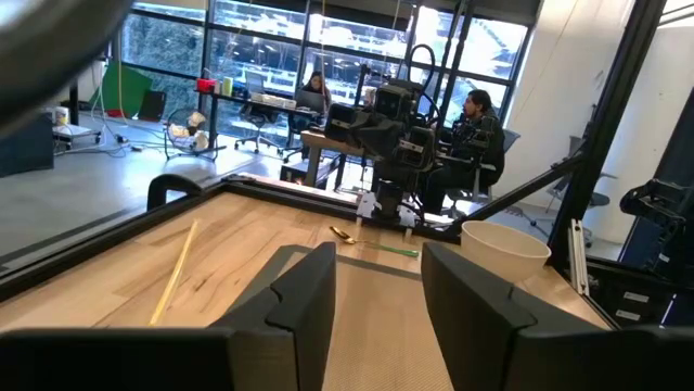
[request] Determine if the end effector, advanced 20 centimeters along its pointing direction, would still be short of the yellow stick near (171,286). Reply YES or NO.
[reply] YES.
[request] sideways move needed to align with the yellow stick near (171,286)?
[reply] That's 22.8 centimeters left.
